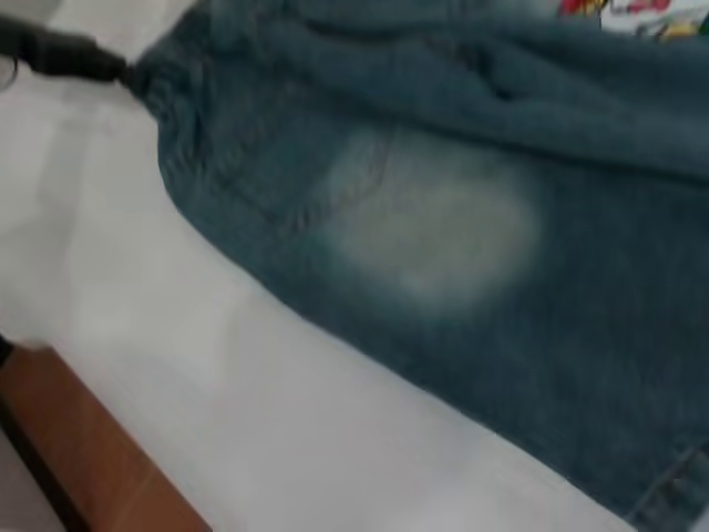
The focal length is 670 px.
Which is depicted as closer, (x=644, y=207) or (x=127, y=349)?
(x=644, y=207)

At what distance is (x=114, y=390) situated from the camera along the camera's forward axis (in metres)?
0.401

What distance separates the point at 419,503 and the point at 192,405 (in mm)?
146

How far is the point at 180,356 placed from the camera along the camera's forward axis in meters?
0.378

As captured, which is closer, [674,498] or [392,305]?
[674,498]

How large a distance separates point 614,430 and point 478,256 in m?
0.095

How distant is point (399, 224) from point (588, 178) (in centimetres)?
9.1

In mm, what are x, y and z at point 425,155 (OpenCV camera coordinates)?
(32, -57, 341)

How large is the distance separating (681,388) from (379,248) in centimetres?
15.0

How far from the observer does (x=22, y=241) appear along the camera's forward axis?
0.555m

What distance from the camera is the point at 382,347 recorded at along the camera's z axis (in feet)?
1.002

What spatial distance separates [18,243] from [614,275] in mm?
484

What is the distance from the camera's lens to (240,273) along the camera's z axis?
14.97 inches

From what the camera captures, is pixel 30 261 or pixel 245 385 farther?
pixel 30 261

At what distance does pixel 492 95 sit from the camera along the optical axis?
32.9 centimetres

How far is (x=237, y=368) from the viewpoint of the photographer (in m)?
0.348

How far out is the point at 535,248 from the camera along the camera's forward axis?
0.284 meters

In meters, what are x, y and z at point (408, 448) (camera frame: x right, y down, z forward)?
(0.019, 0.074, 0.275)

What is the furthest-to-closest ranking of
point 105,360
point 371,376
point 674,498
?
point 105,360
point 371,376
point 674,498

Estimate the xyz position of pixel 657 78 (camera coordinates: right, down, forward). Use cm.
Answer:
(12.6, -8.1, 28.9)

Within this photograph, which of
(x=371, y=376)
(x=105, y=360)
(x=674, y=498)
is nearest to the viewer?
(x=674, y=498)

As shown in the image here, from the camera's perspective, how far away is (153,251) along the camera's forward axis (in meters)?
0.443

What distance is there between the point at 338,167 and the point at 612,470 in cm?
21.3
